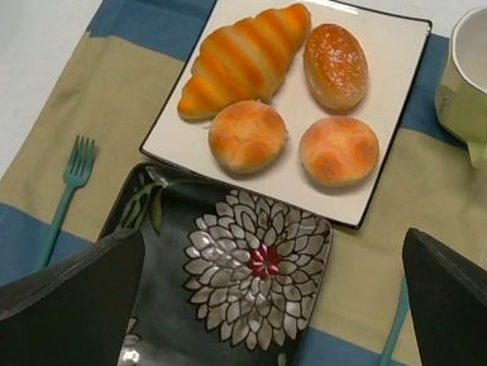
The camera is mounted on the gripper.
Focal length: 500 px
how much distance between gripper fingers and the dark floral plate near (234, 265)
[cm] Reply in plain English.
Measured from the fingertips, the dark floral plate near (234, 265) is 28.5 cm away.
How far laterally do the gripper fingers have to travel to be aligned with the white plate near (391, 39)? [cm] Reply in plain English.
The left/right gap between the gripper fingers and the white plate near (391, 39) measures 9.8 cm to the right.
Left or right: where is the teal fork near (82, 155) relative to the jaws? Reply in plain English.
The teal fork near (82, 155) is positioned to the gripper's left.
Advance the TCP 10 cm along its approach direction: would it remain short of the white plate near (391, 39)?
Yes
To grab the striped croissant near (243, 60), do I steer left or right? Reply in plain English.
To center on the striped croissant near (243, 60), the arm must translate left.
